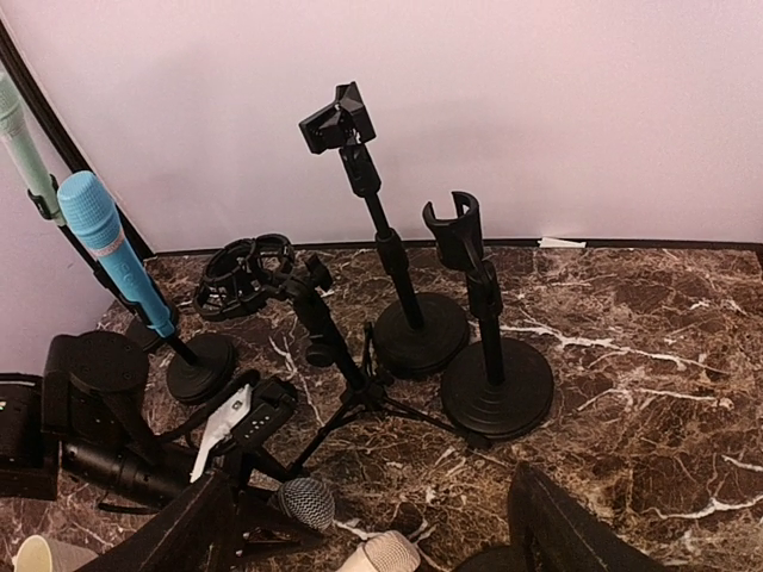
### fingertips short of the bright blue microphone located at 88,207 after moving the gripper 9 cm forward? Yes or no?
Yes

### Which way should the gripper move sideways to get away from the bright blue microphone, left or right?
Right

### If the stand located at 422,330 stays put, which way does the bright blue microphone go to reach it, right or left?
Right

### Does a forward move of 40 cm leave the gripper's fingertips short of the stand located at 422,330? Yes or no?
No

